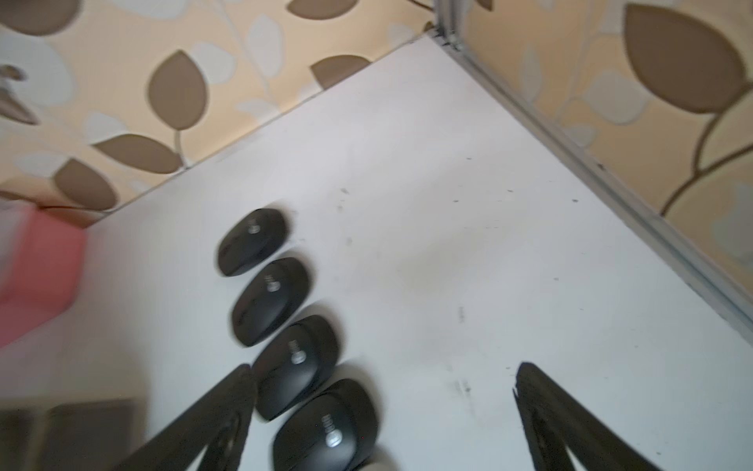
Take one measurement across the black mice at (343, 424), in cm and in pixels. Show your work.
Real span: about 8.0 cm
Endpoints: (283, 424), (377, 424)
Span in pixels = 377 - 283 = 94 px
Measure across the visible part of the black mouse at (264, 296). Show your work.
Real span: about 5.5 cm
Endpoints: (250, 282), (288, 318)
Span in pixels = sqrt((288 - 250)^2 + (318 - 282)^2) = 52 px
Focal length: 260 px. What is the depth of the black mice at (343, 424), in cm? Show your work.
Depth = focal length * real span / span in pixels = 260 * 8.0 / 94 = 22.1 cm
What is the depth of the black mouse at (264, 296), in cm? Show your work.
Depth = focal length * real span / span in pixels = 260 * 5.5 / 52 = 27.5 cm
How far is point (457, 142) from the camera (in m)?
0.33
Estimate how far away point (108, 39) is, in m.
0.33
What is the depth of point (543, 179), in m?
0.28
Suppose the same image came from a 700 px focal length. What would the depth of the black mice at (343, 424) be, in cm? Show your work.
Depth = focal length * real span / span in pixels = 700 * 8.0 / 94 = 59.6 cm
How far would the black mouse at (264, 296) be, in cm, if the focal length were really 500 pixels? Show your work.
Depth = focal length * real span / span in pixels = 500 * 5.5 / 52 = 52.9 cm
